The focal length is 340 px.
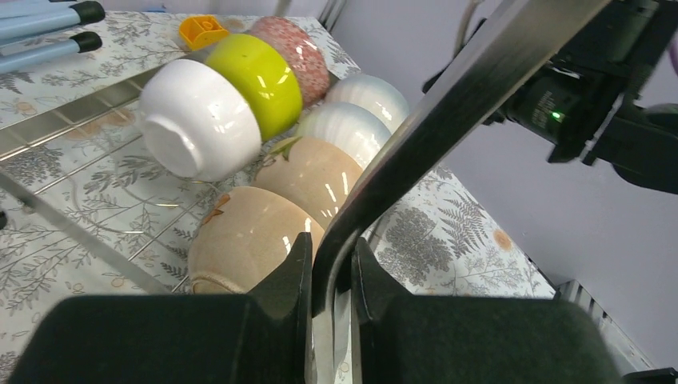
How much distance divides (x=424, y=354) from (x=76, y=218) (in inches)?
14.01

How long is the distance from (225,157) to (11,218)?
0.18m

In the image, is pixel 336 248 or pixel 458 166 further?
pixel 458 166

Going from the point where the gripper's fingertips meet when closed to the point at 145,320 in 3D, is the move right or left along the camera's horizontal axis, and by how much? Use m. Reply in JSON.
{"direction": "left", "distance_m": 0.016}

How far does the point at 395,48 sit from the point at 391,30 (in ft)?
0.11

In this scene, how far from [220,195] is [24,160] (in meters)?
0.17

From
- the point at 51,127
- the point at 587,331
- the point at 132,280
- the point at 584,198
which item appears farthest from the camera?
the point at 584,198

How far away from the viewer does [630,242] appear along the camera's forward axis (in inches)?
22.12

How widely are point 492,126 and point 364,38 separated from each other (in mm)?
325

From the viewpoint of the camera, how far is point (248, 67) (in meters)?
0.30

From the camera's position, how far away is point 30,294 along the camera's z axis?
0.25 m

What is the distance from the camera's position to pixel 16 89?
33.4 centimetres

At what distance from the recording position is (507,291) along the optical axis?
0.52 m

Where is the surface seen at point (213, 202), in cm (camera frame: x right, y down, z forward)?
(-13.7, 0.8, 36.8)

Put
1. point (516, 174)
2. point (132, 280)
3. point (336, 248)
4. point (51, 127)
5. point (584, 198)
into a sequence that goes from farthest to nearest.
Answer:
point (516, 174) → point (584, 198) → point (51, 127) → point (132, 280) → point (336, 248)

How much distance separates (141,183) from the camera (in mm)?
341

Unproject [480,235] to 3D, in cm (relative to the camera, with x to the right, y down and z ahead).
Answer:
(23.3, 6.6, 56.9)

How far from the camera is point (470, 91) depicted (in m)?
0.06

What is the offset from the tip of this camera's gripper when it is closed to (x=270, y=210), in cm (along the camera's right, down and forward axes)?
(-4.7, -0.8, 9.1)

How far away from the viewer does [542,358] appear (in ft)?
0.10

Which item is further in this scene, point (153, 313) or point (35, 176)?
point (35, 176)

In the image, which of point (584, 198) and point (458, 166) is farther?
point (458, 166)

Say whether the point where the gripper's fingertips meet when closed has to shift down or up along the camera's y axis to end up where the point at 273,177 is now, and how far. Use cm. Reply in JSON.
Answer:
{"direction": "up", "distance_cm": 3.4}

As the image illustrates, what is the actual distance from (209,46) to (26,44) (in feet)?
0.65

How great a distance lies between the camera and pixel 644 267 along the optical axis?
0.56 meters

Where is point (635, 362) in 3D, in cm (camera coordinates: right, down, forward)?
(49.8, 28.1, 57.6)

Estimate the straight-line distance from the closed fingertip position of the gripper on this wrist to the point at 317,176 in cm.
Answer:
13.6
